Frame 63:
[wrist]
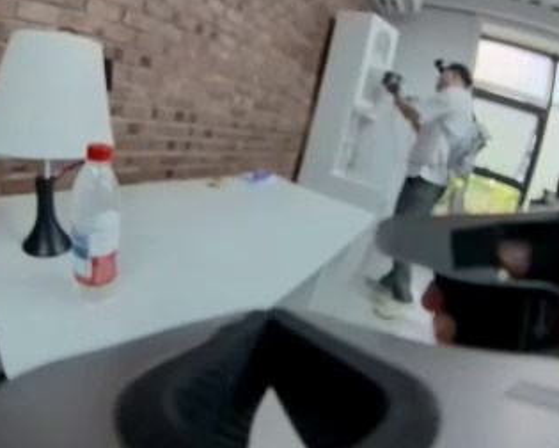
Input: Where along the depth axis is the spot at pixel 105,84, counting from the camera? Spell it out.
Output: One foot
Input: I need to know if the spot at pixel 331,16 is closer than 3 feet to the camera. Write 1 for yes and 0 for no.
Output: 0
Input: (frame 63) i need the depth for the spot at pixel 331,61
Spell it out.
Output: Five feet
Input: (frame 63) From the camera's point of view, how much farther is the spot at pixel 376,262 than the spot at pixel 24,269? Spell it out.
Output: Seven feet
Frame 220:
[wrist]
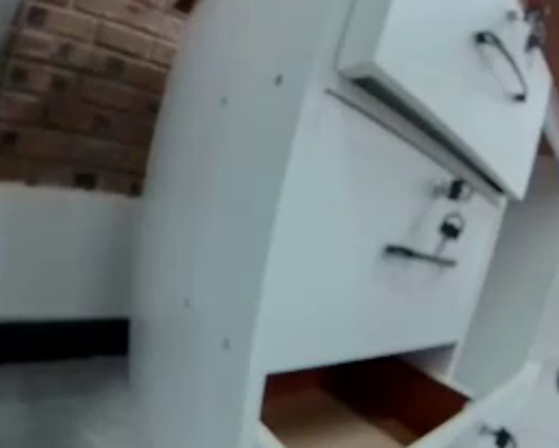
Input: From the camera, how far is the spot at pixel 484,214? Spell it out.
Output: One foot
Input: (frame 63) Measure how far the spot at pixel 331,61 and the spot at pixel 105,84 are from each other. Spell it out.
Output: Five feet
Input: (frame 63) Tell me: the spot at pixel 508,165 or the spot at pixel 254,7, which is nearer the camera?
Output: The spot at pixel 254,7
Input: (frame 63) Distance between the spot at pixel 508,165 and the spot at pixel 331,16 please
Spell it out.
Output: Eight feet
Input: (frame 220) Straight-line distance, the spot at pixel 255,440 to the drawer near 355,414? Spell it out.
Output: One foot
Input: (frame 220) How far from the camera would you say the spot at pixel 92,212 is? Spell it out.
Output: Two feet
